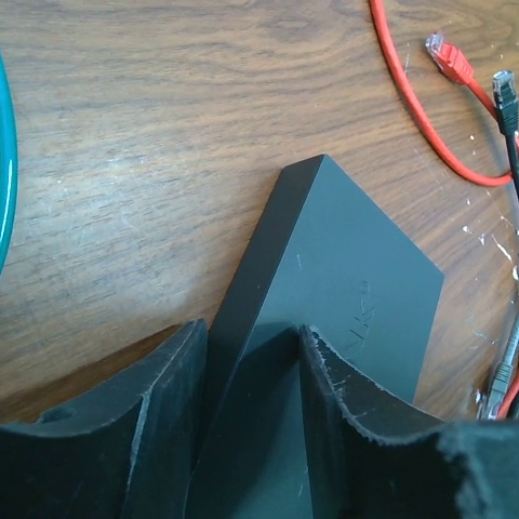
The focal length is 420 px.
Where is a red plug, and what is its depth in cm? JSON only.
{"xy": [452, 62], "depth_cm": 26.5}
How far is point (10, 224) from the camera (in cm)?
9.7
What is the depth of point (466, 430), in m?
0.033
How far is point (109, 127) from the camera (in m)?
0.137
